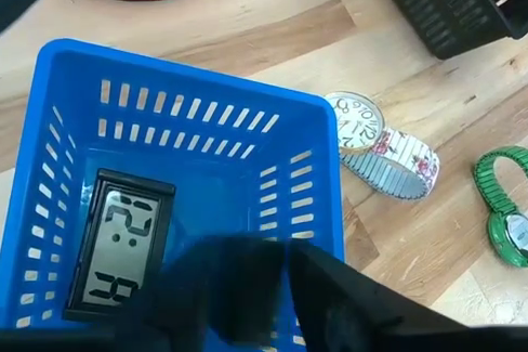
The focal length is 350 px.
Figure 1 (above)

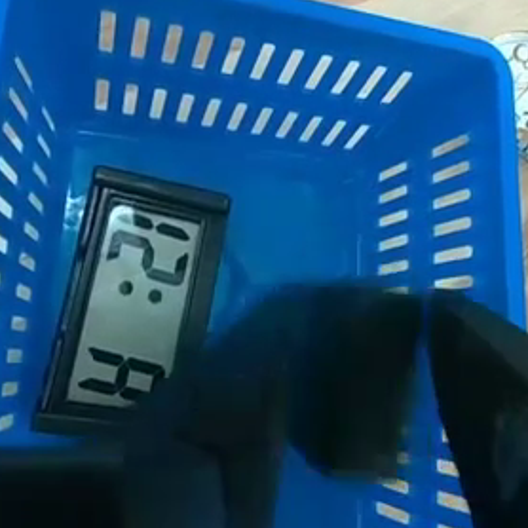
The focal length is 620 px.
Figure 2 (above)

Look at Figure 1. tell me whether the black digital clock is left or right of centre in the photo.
left
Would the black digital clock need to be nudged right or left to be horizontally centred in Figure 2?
right
